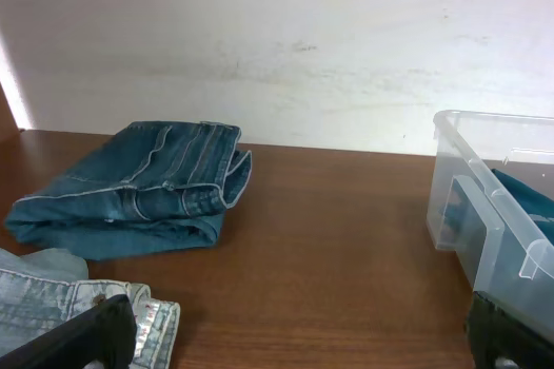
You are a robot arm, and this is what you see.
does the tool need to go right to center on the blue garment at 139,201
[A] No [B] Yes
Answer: A
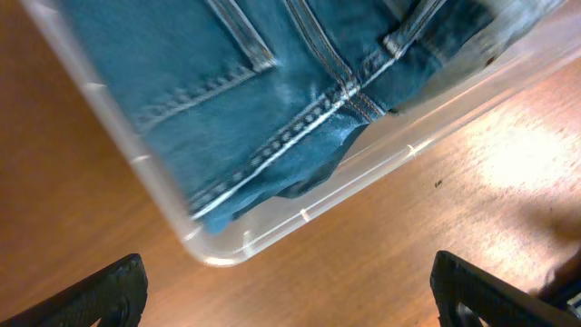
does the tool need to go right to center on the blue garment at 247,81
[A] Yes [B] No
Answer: B
